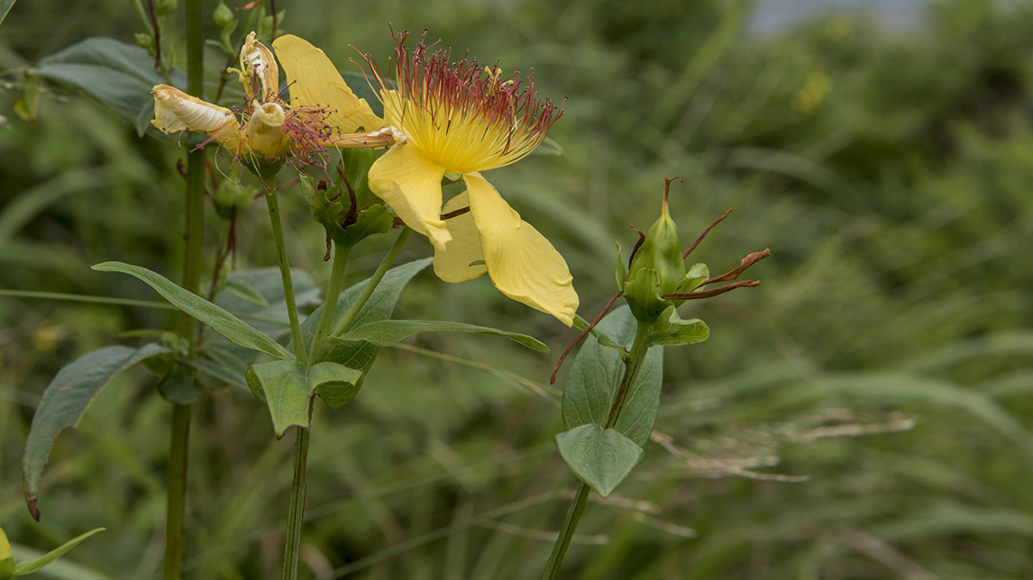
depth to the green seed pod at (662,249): 7.2 inches
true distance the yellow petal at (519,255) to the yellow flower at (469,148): 1.0 inches
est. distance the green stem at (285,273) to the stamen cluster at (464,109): 1.6 inches
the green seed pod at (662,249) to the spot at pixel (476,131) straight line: 1.4 inches
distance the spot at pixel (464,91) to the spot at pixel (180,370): 2.6 inches
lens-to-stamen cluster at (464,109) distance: 8.0 inches
